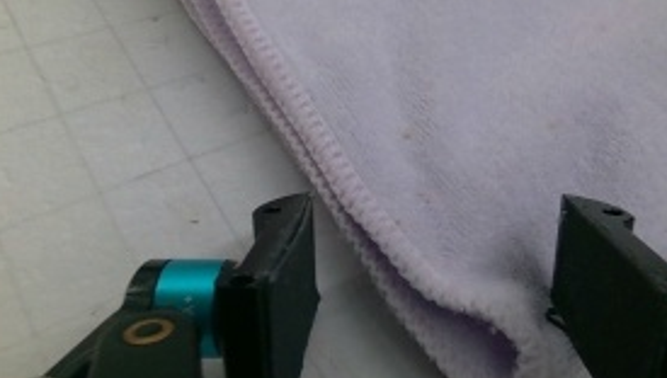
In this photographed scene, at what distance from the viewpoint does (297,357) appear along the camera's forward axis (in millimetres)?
76

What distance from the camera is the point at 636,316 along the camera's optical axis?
6.4cm

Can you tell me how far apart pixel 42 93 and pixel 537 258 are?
115 millimetres

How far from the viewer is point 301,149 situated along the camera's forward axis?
10.4cm

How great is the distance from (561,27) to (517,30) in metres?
0.018

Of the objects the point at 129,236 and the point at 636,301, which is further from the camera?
the point at 129,236

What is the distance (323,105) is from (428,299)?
0.159 feet

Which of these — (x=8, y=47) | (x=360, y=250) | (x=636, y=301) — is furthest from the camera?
(x=8, y=47)

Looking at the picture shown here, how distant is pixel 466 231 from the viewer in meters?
0.100

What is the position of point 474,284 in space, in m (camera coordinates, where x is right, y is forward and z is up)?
(0.024, 0.088, -0.016)

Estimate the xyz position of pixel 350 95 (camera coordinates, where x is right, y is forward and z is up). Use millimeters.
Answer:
(4, 120, 21)

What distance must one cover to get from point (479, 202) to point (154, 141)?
0.073 meters

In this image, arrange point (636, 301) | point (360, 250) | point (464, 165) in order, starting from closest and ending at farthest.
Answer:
point (636, 301), point (360, 250), point (464, 165)

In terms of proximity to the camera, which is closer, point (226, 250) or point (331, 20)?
point (226, 250)

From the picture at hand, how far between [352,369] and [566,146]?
0.076 m

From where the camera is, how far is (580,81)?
0.152 meters

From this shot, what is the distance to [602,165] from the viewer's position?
126 millimetres

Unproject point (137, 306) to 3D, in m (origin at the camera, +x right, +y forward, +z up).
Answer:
(-0.026, 0.073, -0.016)

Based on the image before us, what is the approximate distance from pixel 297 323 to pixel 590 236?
0.046 meters

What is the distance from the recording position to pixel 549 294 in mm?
90

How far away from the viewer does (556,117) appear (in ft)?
0.445

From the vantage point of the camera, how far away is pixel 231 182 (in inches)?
4.69
